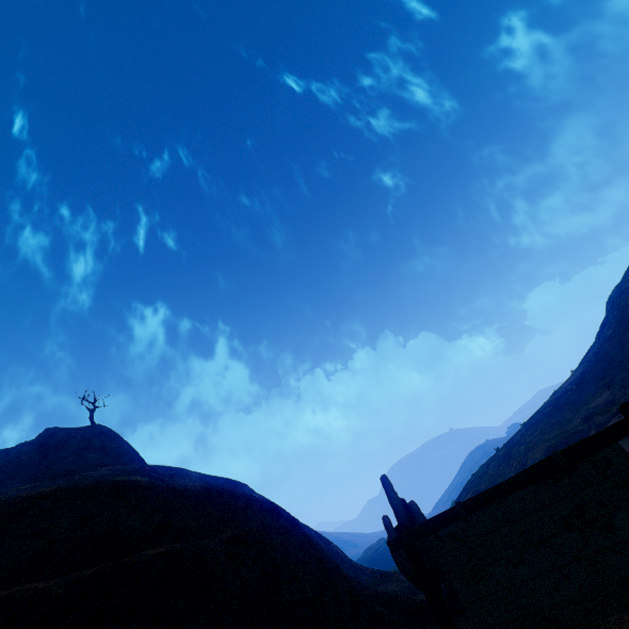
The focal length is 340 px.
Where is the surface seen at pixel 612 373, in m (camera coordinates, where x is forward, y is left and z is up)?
(29.97, -25.97, -5.16)

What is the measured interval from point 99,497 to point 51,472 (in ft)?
63.7

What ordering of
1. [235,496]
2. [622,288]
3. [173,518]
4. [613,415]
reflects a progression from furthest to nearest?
[622,288], [613,415], [235,496], [173,518]

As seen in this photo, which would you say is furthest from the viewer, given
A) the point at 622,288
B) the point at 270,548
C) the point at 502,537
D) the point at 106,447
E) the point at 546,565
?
the point at 622,288

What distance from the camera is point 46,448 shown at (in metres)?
28.4

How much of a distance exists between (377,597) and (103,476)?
14767 millimetres

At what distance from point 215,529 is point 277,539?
184 cm

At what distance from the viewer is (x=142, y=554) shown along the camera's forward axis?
6.61 m

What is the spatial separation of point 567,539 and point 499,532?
63cm

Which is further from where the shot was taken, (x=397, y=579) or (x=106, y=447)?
(x=106, y=447)

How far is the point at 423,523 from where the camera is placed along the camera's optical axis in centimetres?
435

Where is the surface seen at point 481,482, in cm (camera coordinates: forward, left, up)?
(3688, -1790, -1806)

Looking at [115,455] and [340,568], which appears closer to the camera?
[340,568]

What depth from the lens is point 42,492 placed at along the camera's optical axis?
9537mm

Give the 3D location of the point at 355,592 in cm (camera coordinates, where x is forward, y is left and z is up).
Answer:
(901, -107, -731)

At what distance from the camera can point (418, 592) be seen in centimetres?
1835

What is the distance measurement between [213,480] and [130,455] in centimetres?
805

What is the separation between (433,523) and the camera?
14.0 feet

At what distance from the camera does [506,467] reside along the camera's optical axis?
3403 centimetres

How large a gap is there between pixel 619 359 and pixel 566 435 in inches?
392

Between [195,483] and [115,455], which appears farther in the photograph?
[115,455]

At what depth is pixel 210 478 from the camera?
27901 mm

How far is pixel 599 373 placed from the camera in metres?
32.6
